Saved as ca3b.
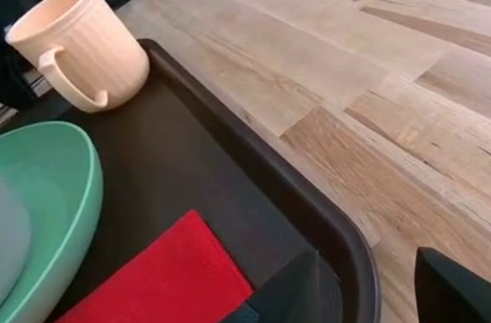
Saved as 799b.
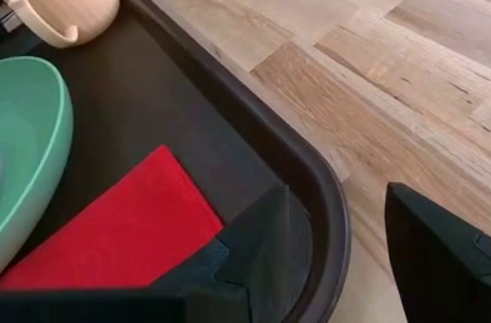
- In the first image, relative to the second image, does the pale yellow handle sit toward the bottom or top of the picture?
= bottom
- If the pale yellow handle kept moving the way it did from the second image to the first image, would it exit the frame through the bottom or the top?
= the bottom
